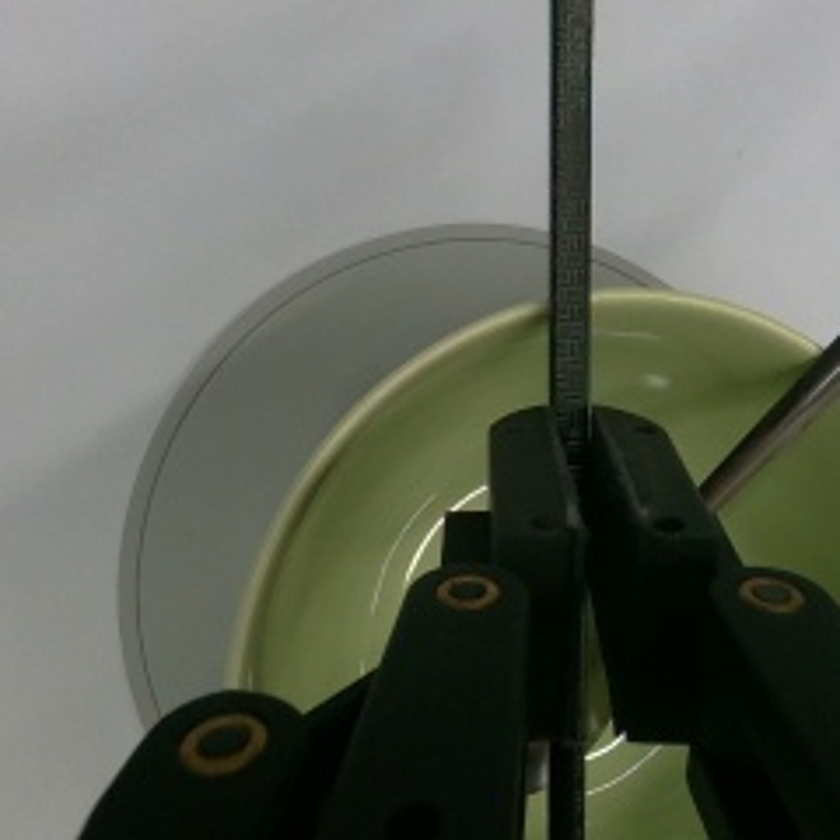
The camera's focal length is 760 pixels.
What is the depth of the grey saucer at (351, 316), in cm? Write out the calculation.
Real span ≈ 11.3 cm
Edge pixels: (124, 624), (458, 224)
Span in pixels = √((458 - 124)² + (624 - 224)²) = 521 px
Distance = focal length × real span / span in pixels = 760 × 11.3 / 521 = 16.5 cm
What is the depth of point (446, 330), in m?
0.175
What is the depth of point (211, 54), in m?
0.168
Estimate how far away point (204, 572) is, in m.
0.159
